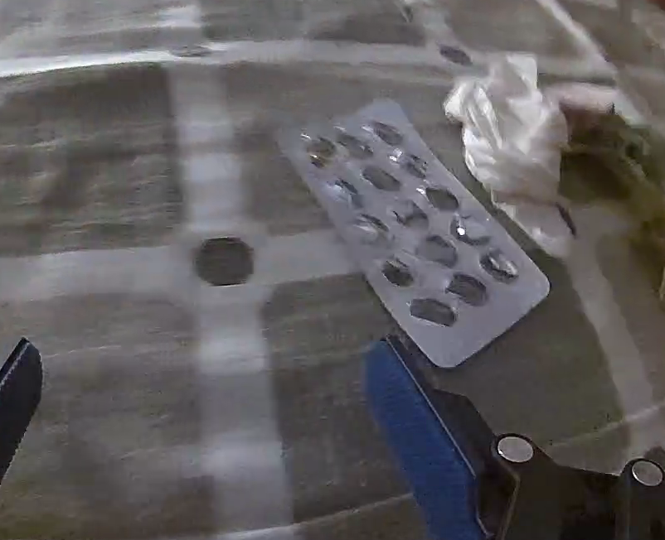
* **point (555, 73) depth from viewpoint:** 9.7 in
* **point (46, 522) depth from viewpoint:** 3.7 in
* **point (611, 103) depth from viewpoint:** 7.1 in
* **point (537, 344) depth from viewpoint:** 6.0 in
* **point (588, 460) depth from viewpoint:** 5.4 in
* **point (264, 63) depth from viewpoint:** 7.6 in
